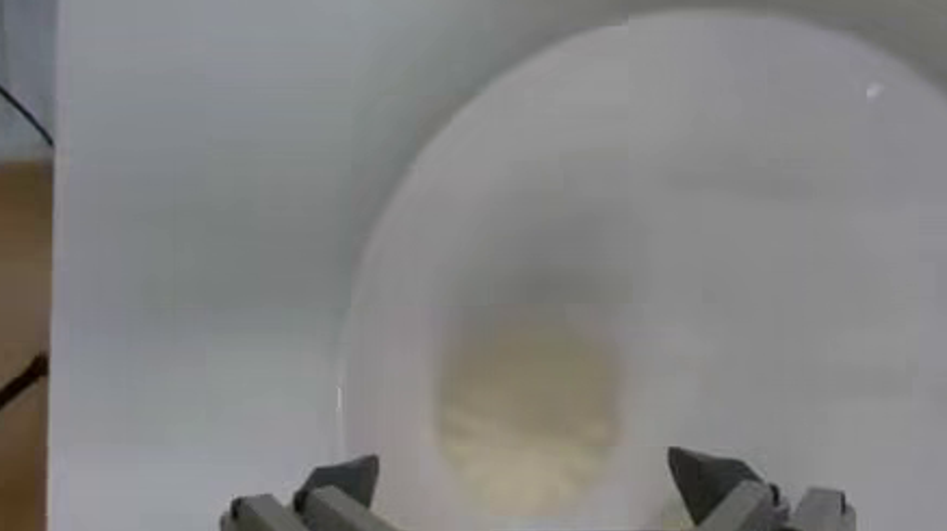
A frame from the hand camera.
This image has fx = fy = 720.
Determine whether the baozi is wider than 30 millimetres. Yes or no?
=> yes
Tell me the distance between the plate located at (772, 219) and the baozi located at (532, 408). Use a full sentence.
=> In the real scene, the plate and the baozi are separated by 134 millimetres, point to point.
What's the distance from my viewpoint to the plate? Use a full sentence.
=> The depth of the plate is 313 millimetres.
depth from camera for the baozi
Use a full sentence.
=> Along the camera's viewing axis, the baozi is 312 millimetres out.
